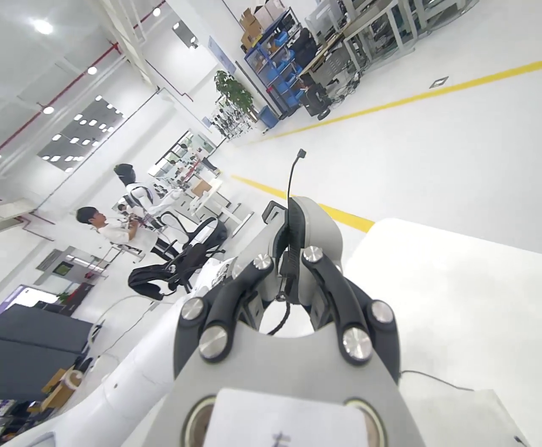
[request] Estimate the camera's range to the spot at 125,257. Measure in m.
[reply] 4.72 metres.
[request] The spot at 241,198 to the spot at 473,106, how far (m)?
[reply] 3.18 metres.
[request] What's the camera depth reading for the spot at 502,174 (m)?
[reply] 1.05 metres.
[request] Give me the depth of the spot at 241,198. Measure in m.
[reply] 3.57 metres.
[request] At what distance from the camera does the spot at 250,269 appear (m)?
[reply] 0.08 metres.
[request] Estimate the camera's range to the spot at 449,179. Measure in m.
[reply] 1.23 metres.
